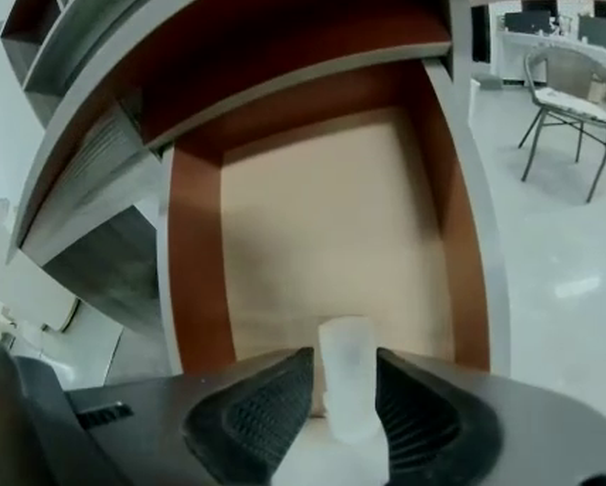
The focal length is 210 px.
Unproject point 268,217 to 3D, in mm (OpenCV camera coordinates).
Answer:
(-26, -19, 162)

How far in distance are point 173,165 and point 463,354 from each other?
0.220 m

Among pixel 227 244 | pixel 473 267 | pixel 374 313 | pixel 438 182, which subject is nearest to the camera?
pixel 473 267

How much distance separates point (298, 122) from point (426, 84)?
9.8 cm

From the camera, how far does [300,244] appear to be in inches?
5.95

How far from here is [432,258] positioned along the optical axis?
120mm

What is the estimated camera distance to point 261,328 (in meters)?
0.157

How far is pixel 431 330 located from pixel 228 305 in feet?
0.498

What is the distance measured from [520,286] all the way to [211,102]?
92.9 centimetres

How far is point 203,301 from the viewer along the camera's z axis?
14.6cm

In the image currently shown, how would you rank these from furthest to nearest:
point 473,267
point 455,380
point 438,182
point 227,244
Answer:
point 227,244 > point 438,182 > point 473,267 > point 455,380

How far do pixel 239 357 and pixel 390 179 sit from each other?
178 mm

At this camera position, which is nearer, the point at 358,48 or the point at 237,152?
the point at 358,48

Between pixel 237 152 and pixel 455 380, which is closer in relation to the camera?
pixel 455 380

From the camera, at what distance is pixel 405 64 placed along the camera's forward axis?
9.8cm

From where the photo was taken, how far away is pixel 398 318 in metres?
0.124

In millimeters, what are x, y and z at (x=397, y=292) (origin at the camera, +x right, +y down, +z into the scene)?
(60, 32, 126)

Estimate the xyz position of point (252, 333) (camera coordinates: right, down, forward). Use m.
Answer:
(-0.040, 0.070, 0.159)

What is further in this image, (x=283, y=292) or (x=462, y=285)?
(x=283, y=292)

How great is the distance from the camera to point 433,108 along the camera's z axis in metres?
0.089

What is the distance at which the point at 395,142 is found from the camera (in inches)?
5.29

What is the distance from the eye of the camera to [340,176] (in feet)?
0.478

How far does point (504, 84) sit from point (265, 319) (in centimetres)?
359.1
